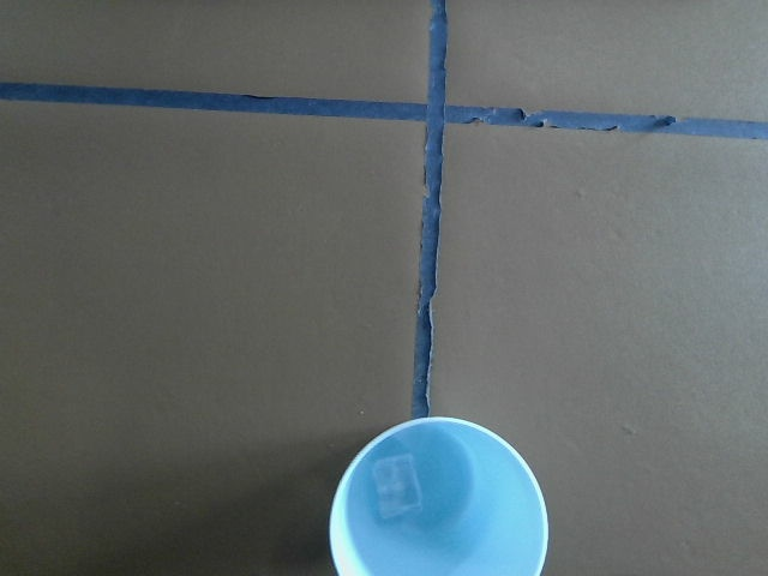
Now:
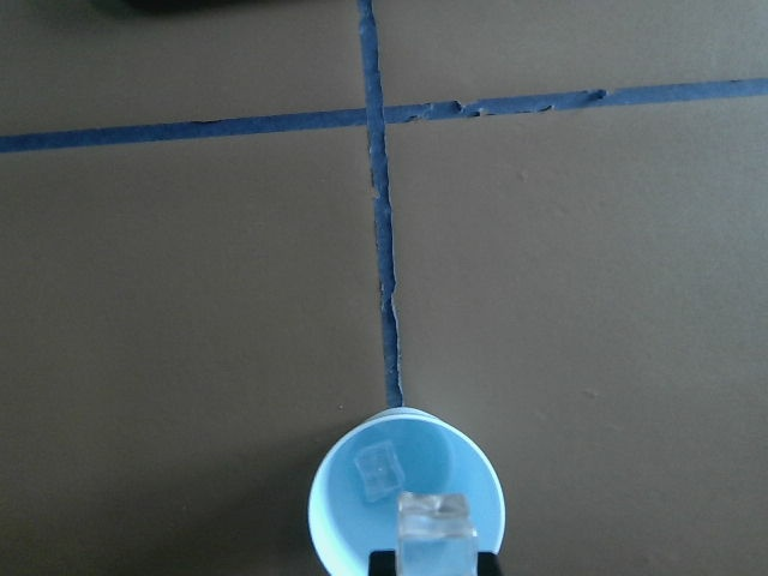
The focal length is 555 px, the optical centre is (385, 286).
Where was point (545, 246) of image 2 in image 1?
[596, 269]
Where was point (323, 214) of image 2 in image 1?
[369, 206]
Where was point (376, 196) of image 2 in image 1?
[426, 194]
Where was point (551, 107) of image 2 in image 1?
[616, 127]
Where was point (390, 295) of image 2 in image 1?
[429, 300]
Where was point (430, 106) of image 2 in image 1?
[493, 110]
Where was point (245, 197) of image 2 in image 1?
[289, 178]
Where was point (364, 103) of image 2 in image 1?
[425, 99]
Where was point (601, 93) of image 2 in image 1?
[669, 119]
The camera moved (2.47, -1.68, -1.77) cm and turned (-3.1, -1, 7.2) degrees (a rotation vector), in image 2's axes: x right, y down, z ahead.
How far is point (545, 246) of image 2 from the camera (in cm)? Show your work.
Match in image 1: (596, 269)
Lens distortion: small
Corrected for the turn = (596, 269) rotated by (3.1, 1, -7.2) degrees = (602, 211)
Shift in x = 602 - 545 = 57 px
Pixels from centre = 602 - 385 = 217 px
Depth = (focal length · move right - pixels from centre · move ahead) / shift = (555 · 2.47 - 217 · (-1.77)) / 57 = (1370.85 - (-384.09)) / 57 = 1754.94 / 57 = 30.8 cm
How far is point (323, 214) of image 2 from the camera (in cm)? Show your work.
Match in image 1: (369, 206)
Lens distortion: small
Corrected for the turn = (369, 206) rotated by (3.1, 1, -7.2) degrees = (367, 177)
Shift in x = 367 - 323 = 44 px
Pixels from centre = 367 - 385 = -18 px
Depth = (focal length · move right - pixels from centre · move ahead) / shift = (555 · 2.47 - (-18) · (-1.77)) / 44 = (1370.85 - 31.86) / 44 = 1338.99 / 44 = 30.4 cm
